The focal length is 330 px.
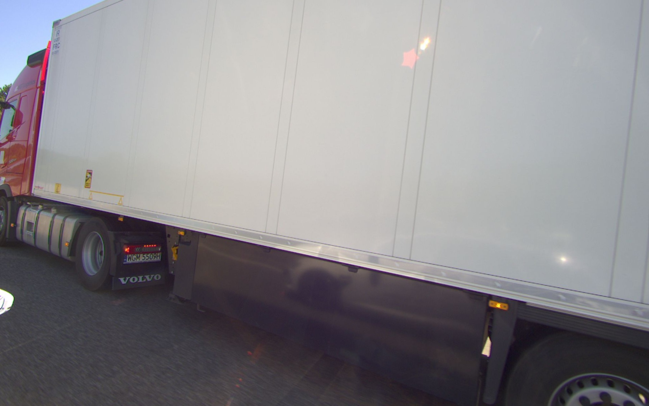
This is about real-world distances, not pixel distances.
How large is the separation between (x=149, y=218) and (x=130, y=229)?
44.0 inches

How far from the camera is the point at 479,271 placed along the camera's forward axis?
6.81 feet

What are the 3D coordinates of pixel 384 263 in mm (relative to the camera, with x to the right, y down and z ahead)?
(403, 338, 2282)

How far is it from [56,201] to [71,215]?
0.42m

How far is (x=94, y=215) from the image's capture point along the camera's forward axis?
5.61m

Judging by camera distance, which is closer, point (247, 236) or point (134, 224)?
point (247, 236)

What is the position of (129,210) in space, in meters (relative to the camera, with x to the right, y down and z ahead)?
(-2.44, -0.01, 4.14)

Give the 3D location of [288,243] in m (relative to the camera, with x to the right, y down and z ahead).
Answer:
(-0.31, 0.26, 2.82)

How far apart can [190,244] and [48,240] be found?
322cm

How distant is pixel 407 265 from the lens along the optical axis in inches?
86.7

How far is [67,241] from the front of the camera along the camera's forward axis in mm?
5104

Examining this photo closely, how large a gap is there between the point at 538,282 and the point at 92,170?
5.38 m

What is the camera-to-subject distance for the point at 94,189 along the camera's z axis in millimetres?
4560

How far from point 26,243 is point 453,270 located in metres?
7.08

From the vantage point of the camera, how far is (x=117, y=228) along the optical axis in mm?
4600

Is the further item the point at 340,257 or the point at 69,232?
the point at 69,232

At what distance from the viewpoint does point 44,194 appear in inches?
222

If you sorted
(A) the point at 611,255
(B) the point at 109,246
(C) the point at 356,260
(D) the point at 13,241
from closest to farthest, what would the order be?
(A) the point at 611,255, (C) the point at 356,260, (B) the point at 109,246, (D) the point at 13,241

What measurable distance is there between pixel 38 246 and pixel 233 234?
4.77m

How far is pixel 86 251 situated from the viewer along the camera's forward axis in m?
4.76

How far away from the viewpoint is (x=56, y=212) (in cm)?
551

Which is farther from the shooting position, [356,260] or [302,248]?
[302,248]

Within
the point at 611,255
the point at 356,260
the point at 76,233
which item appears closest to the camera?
the point at 611,255
